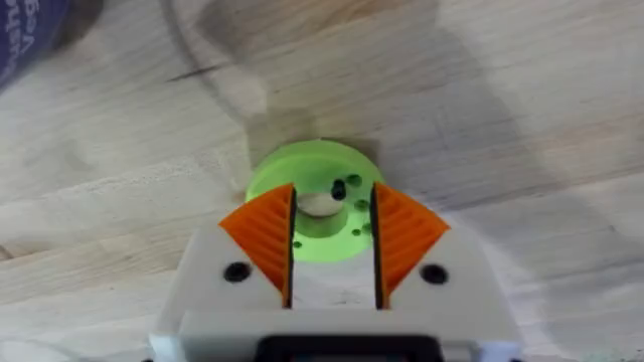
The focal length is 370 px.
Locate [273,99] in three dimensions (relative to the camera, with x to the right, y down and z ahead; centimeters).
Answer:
(-3.0, -4.3, 20.6)

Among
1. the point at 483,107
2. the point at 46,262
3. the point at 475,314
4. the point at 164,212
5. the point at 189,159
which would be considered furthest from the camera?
the point at 46,262

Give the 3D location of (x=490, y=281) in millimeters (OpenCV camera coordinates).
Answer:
(51, 33, 115)

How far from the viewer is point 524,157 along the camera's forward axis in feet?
0.73

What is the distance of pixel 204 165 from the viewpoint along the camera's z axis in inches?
9.15

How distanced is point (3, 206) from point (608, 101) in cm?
38.9

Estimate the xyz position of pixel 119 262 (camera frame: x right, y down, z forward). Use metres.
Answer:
(-0.162, 0.068, 0.287)

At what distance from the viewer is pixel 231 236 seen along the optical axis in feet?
0.45

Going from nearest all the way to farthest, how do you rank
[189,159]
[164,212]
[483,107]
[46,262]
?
[483,107] → [189,159] → [164,212] → [46,262]

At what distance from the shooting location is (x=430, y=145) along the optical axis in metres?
0.22

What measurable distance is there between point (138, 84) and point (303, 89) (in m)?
0.09

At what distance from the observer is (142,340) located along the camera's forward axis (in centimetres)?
34.7

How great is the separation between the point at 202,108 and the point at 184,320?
0.451ft

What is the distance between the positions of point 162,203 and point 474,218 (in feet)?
0.70

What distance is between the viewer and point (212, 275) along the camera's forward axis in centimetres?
11.9

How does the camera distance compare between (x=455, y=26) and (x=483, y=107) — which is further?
(x=483, y=107)

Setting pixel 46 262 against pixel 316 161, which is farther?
pixel 46 262

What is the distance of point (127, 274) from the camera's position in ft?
0.96

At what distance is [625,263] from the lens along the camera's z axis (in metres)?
0.27

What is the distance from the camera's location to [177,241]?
0.890 feet

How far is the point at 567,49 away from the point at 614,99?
4.3 cm

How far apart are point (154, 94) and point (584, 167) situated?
25.8 cm

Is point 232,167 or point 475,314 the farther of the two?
point 232,167
